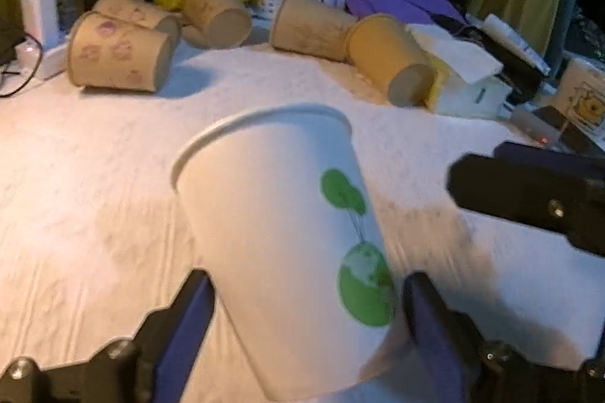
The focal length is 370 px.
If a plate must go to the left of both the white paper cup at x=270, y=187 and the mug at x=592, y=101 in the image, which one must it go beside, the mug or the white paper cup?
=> the white paper cup
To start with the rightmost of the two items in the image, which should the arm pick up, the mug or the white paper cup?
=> the mug
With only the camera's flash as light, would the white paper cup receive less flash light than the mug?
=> no
